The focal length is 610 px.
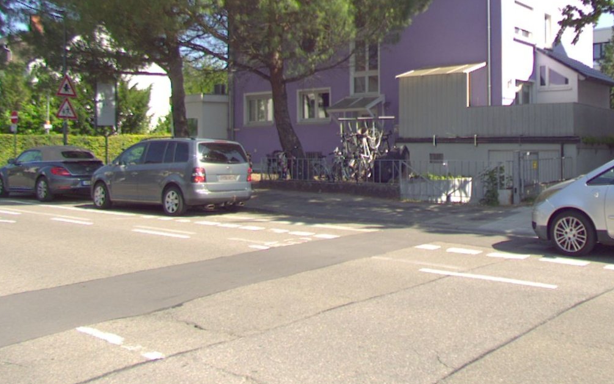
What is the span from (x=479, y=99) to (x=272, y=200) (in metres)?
8.23

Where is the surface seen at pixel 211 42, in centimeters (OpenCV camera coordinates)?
(-261, -404, 1717)

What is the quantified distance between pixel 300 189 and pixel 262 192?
1.31 metres

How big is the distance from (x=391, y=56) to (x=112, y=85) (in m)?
10.6

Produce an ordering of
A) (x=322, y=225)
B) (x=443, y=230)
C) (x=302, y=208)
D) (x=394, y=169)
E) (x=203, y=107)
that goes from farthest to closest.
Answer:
1. (x=203, y=107)
2. (x=394, y=169)
3. (x=302, y=208)
4. (x=322, y=225)
5. (x=443, y=230)

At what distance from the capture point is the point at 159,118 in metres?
44.8

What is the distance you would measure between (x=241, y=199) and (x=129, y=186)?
251 cm

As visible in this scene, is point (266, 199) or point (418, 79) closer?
point (266, 199)

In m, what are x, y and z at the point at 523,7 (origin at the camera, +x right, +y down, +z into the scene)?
(7.82, -6.43, 20.72)

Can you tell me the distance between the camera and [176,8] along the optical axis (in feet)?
47.3

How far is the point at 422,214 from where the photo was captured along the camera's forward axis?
12.9 metres

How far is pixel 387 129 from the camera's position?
73.8 feet

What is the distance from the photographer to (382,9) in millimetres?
16341

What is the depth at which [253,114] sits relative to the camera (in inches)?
1110

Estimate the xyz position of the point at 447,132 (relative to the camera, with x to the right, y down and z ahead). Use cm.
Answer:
(455, -184, 1921)

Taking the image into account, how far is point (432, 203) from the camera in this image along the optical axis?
14364mm

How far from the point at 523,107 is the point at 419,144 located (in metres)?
3.78

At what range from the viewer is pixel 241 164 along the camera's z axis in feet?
45.0

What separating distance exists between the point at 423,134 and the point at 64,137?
27040 mm

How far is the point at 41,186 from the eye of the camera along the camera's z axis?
56.4 feet

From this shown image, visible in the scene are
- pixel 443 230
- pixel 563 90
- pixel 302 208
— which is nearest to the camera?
pixel 443 230

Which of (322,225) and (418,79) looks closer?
(322,225)

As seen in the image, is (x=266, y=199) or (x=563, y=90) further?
(x=563, y=90)
